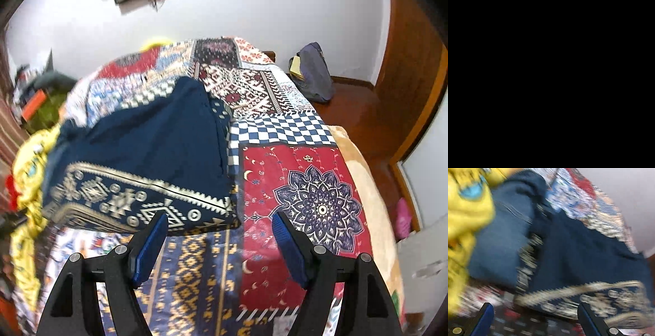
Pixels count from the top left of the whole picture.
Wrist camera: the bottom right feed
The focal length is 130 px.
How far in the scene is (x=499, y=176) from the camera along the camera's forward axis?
0.251m

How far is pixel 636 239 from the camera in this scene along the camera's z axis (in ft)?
5.553

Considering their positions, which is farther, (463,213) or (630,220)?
(630,220)

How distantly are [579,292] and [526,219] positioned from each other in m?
0.174

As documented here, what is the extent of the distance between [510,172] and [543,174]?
10.5cm

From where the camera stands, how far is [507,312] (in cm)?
15.9

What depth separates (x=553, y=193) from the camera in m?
0.366

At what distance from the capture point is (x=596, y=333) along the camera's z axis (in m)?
0.066

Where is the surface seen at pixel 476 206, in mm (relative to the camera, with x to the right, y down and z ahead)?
(-106, -70, 157)

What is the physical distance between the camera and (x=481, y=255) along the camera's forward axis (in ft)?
0.533

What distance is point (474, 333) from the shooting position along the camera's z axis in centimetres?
5.5

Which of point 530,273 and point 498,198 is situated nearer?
point 530,273

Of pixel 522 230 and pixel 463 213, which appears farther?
pixel 522 230

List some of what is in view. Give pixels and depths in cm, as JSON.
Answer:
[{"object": "lighter blue folded garment", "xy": [503, 235], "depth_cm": 19.6}]

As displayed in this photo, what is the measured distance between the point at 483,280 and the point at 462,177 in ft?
0.556

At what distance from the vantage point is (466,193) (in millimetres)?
145

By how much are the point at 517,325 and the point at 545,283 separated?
71mm

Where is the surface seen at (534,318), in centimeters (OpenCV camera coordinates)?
(-2.3, 9.4, 16.5)
